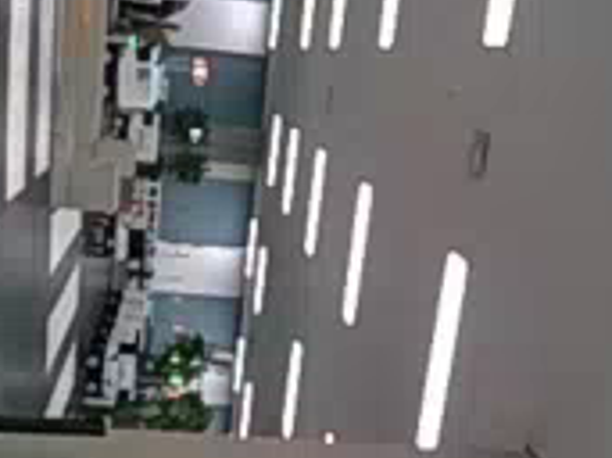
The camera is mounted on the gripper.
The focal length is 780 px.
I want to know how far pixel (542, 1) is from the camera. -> 3.747 m
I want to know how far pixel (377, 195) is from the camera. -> 6.397 m
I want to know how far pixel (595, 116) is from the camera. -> 3.160 m
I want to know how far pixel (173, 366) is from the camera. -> 10.347 m
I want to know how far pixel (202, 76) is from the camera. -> 11.394 m
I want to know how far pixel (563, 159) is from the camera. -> 3.390 m
